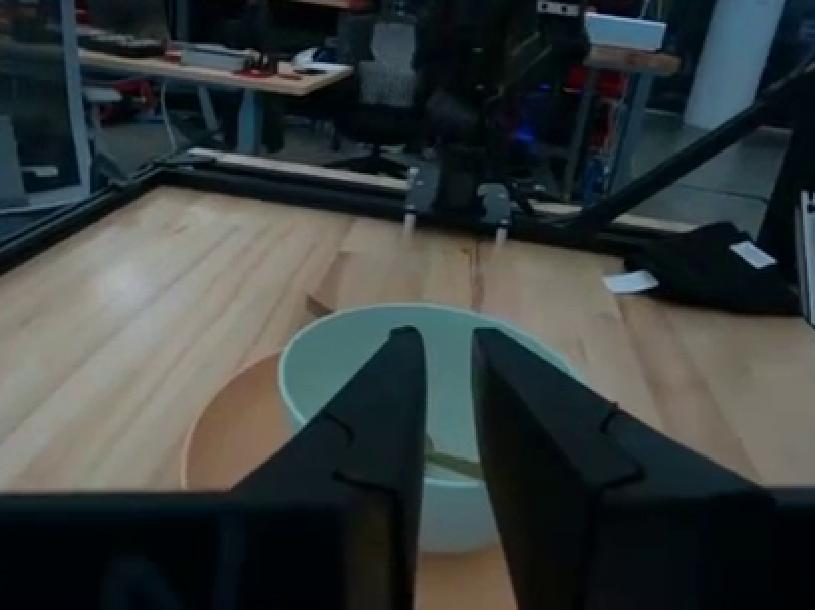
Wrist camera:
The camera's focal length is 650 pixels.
Camera view: the bowl seen at (338, 342) left or right of the gripper?
Answer:
Left
Camera view: the plate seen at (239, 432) left or right of the gripper?
Answer:
Left
Going by the picture from the wrist, should the gripper shift up or shift down to point at the plate?
Answer:
Down
